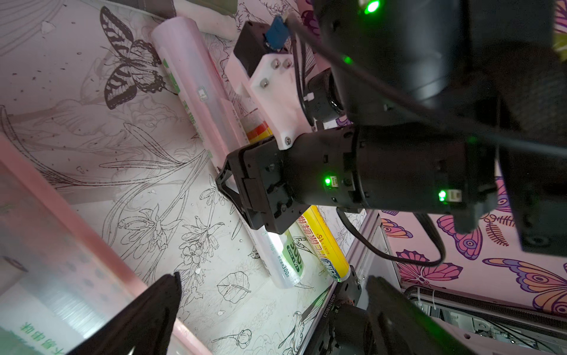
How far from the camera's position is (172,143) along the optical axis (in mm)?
210

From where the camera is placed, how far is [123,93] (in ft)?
0.610

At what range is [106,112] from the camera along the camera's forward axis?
0.575ft

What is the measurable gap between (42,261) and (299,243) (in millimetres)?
280

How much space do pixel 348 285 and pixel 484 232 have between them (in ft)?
1.075

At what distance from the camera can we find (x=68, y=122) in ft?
0.519

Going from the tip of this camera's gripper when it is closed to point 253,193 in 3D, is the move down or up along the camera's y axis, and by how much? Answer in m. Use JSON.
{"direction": "up", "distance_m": 0.036}

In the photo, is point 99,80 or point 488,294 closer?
point 99,80

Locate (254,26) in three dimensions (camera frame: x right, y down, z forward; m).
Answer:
(-0.015, -0.101, 0.145)

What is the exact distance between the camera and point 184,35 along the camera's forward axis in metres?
0.194

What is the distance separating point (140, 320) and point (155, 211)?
14.0cm

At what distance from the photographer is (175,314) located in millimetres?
97

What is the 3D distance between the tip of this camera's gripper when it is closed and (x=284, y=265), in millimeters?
156

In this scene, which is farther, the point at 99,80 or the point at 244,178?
the point at 99,80

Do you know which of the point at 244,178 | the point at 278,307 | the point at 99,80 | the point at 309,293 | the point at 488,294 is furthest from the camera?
the point at 488,294

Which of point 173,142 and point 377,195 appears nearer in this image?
point 377,195

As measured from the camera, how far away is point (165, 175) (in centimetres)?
20.1

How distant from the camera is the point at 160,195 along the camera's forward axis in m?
0.197

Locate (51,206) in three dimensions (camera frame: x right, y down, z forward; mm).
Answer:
(-106, 14, 94)

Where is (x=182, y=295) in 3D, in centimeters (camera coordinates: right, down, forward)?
(-9.2, 11.4, 19.9)

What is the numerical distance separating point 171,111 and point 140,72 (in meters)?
0.042

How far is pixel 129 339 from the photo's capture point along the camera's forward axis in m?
0.065

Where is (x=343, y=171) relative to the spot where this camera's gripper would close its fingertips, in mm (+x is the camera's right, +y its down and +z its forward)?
(42, -52, 28)

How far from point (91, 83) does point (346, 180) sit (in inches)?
8.73

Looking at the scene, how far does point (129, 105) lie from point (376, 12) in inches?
8.23

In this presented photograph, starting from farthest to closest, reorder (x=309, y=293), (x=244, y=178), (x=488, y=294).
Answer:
1. (x=488, y=294)
2. (x=309, y=293)
3. (x=244, y=178)

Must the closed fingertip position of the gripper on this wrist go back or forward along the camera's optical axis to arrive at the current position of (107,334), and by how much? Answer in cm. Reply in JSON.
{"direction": "back", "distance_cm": 3.5}
